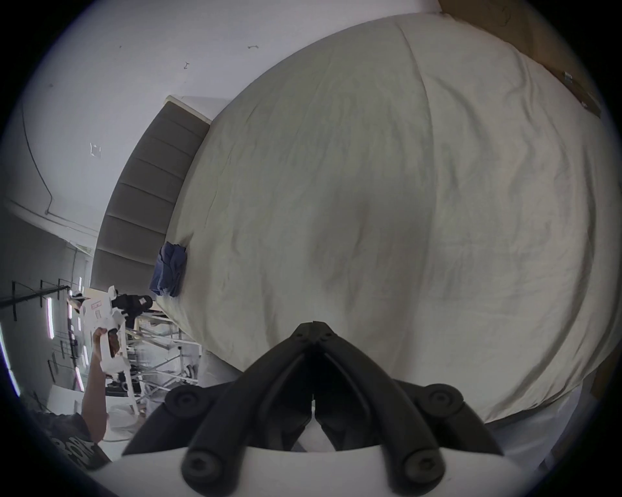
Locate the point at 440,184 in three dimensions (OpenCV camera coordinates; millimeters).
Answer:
(132, -66, 150)

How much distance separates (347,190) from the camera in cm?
20.9

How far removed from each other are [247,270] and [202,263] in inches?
7.19

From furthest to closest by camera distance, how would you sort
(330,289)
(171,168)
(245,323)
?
1. (171,168)
2. (245,323)
3. (330,289)

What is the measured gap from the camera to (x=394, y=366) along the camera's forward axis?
0.447 ft

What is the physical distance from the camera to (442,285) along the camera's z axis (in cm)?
13.3

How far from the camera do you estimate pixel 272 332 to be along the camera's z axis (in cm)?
22.1

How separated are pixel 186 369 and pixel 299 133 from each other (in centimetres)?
219.1

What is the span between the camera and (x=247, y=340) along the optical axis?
242 mm

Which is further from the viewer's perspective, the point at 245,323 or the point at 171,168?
the point at 171,168

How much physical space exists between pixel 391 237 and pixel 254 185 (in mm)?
265

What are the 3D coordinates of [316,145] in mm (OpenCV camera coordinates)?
(9, -161, 258)

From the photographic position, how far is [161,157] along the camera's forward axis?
0.685 metres

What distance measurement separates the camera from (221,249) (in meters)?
0.336

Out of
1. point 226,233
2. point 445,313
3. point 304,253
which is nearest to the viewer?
point 445,313

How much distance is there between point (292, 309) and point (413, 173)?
0.208 m

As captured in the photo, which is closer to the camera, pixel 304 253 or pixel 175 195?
pixel 304 253

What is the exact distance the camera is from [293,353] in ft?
0.248

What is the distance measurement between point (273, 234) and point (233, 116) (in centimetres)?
70.6

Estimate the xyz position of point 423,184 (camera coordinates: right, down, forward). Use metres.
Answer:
(0.116, -0.066, 0.160)

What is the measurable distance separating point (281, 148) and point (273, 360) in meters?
0.338

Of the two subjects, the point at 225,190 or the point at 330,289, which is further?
the point at 225,190

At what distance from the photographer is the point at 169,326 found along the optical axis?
1587mm
